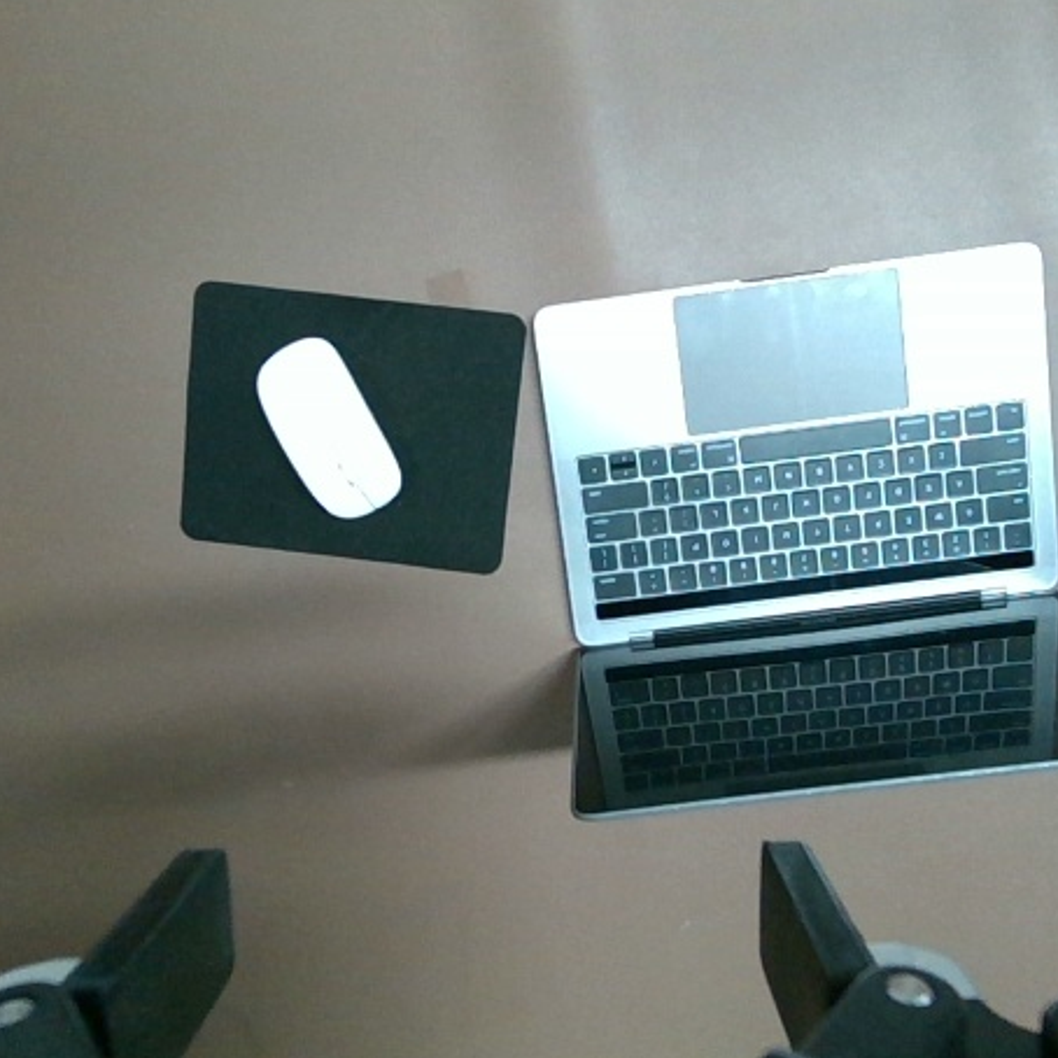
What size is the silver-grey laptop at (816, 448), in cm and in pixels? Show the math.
Physical size ≈ 30.3 cm
Edge pixels: (556, 483), (1050, 417)
Size in the image = √((1050 − 556)² + (483 − 417)²) = 498 px
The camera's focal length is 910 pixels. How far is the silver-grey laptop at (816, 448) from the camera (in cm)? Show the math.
Distance = focal length × physical size ÷ size in the image = 910 × 30.3 ÷ 498 = 55.4 cm
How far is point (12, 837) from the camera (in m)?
0.608
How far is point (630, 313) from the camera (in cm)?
54.3
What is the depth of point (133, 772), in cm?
59.8
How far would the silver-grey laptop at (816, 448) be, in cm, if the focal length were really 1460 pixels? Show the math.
Distance = focal length × physical size ÷ size in the image = 1460 × 30.3 ÷ 498 = 88.8 cm
